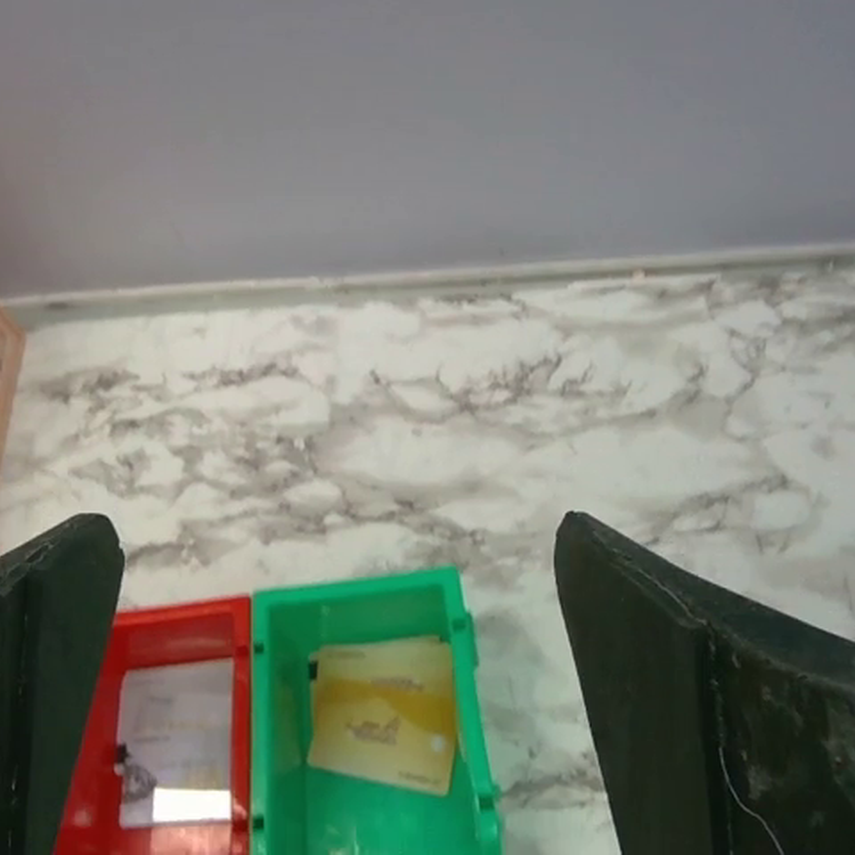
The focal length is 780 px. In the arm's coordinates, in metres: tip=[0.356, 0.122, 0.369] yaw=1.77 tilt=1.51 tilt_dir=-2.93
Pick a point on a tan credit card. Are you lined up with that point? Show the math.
Tan credit card: pixel (385, 729)
Spot straight below the gripper: (473, 835)
Gap right in the image ≈ -0.046 m
Gap up in the image ≈ 0.058 m
Image right, in the arm's axes = (cos(yaw), sin(yaw)) = (cos(1.77), sin(1.77)) = (-0.198, 0.980)
Image up, in the arm's axes = (-sin(yaw), cos(yaw)) = (-0.980, -0.198)
Move = gap right × image right + gap up × image up = -0.046 × (-0.198, 0.980) + 0.058 × (-0.980, -0.198) = (-0.048, -0.057) m
New position = tip + move = (0.356, 0.122) + (-0.048, -0.057) = (0.308, 0.065) m
Distance to move = √((-0.048)² + (-0.057)²) = 0.075 m
Lined up (within 0.02 m)? 0.075 ≥ 0.02, so no
